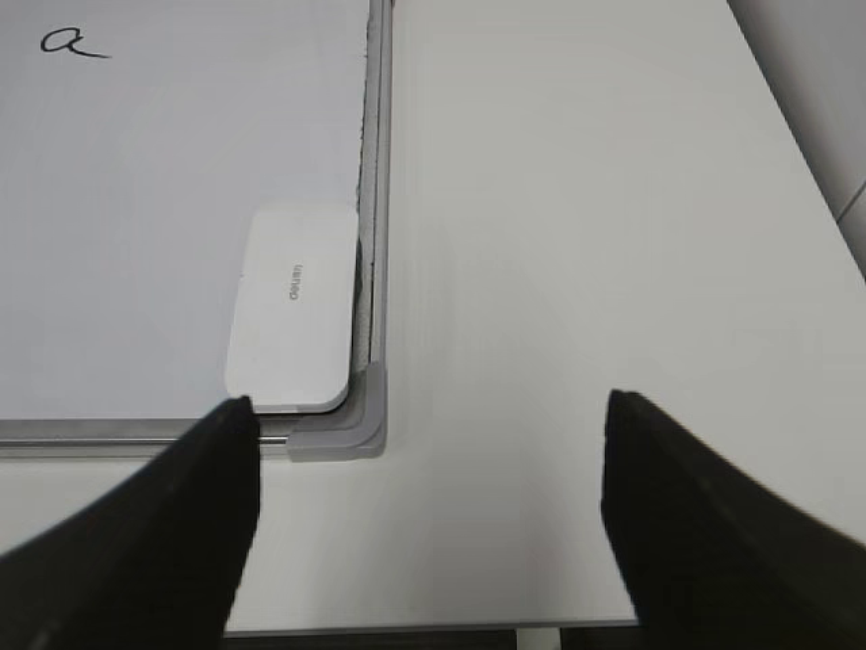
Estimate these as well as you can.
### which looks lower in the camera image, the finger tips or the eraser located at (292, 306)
the finger tips

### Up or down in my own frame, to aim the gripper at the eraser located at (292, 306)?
down

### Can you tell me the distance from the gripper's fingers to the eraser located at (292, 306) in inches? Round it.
9

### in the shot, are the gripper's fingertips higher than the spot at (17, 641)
yes

